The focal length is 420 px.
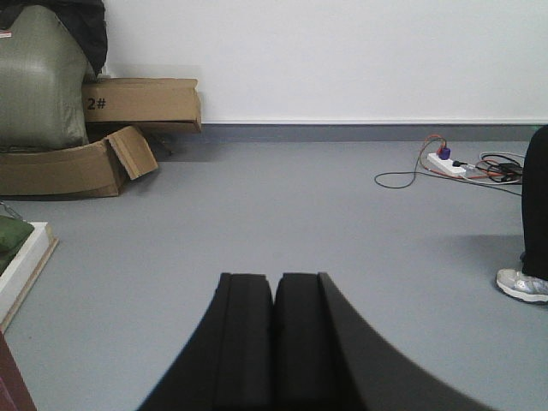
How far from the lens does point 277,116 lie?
2.333 m

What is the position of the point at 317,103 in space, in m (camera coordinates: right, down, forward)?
(0.236, -0.473, 2.292)

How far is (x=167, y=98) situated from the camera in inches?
77.19

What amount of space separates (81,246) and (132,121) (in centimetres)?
64.2

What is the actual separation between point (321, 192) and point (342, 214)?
19.3 cm

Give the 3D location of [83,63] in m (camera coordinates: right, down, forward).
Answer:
(-0.824, -0.550, 1.854)

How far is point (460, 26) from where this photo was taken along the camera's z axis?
2.086m

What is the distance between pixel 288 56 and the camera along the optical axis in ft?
7.035

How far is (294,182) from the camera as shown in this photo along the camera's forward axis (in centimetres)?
201.8

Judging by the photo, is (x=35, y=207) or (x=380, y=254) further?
(x=35, y=207)

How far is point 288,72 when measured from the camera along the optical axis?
2193mm

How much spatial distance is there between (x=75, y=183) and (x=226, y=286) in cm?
185.1

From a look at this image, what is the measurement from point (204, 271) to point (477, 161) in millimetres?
1563

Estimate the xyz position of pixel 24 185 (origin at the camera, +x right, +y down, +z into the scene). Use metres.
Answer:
(-1.035, -0.021, 1.776)

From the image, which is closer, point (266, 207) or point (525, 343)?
point (525, 343)

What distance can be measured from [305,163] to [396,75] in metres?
0.663

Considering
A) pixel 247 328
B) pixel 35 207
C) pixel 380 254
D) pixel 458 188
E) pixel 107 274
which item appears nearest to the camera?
pixel 247 328

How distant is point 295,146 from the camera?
7.718 ft

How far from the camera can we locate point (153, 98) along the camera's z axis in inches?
77.06

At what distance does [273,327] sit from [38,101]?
1809 millimetres

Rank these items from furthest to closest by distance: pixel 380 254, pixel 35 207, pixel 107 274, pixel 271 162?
1. pixel 271 162
2. pixel 35 207
3. pixel 380 254
4. pixel 107 274

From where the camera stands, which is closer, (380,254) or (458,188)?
(380,254)

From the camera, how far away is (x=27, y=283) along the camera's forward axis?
138.7 centimetres
